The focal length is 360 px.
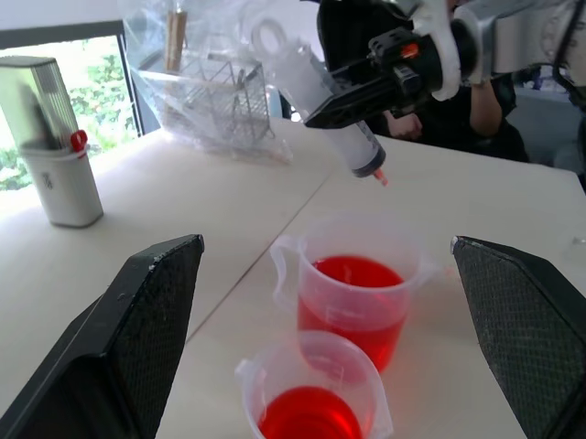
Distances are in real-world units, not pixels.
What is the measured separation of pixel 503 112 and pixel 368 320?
3.319ft

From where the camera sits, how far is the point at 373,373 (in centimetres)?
20.9

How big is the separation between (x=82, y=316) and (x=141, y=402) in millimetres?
19

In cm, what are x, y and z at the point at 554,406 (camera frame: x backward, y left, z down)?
(-6.0, -4.4, 3.1)

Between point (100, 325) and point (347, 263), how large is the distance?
0.260 metres

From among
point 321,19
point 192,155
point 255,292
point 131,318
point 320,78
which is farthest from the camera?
point 321,19

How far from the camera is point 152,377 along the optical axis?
0.223ft

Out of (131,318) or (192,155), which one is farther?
(192,155)

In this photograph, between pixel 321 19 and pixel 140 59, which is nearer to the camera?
pixel 140 59

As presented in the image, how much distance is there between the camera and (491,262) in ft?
0.260

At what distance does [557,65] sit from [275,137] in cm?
41.3

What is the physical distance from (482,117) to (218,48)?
80.6cm

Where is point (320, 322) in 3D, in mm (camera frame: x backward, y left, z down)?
(-261, -20, 73)

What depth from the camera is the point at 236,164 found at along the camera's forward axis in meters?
0.614

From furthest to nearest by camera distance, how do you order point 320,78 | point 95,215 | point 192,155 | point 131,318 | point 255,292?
point 192,155 → point 95,215 → point 255,292 → point 320,78 → point 131,318

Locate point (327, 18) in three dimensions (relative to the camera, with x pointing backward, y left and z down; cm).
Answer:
(-101.5, -9.5, -57.0)

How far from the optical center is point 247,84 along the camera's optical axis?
1.780 ft

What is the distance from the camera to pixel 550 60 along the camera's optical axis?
268mm

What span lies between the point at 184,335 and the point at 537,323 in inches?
2.92

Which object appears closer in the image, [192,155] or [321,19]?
[192,155]

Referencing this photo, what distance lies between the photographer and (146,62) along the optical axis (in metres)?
0.539

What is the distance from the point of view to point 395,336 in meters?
0.279

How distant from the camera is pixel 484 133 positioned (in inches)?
40.94
